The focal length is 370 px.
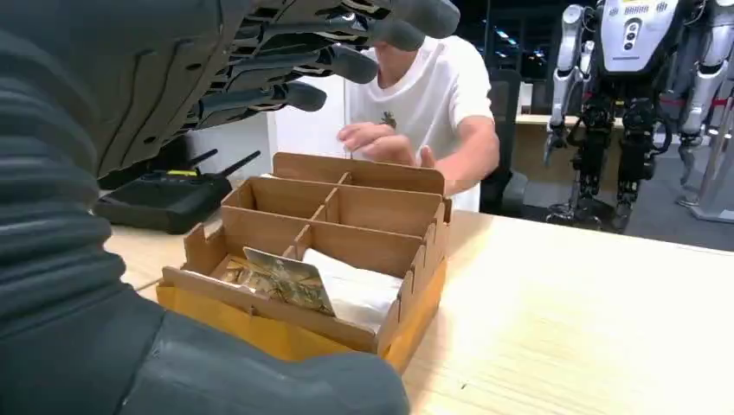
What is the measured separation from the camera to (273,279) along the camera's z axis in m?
0.244

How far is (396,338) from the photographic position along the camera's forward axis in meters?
0.259

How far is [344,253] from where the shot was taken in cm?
30.9

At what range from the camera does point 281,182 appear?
1.232ft

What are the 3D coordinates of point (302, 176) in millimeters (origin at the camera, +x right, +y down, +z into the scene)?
(-78, -39, 395)

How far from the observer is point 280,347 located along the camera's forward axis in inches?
10.48

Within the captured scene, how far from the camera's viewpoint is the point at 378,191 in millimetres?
336

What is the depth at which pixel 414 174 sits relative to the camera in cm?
34.2

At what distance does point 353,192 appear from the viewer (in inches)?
13.59

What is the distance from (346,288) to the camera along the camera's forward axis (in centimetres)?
27.0
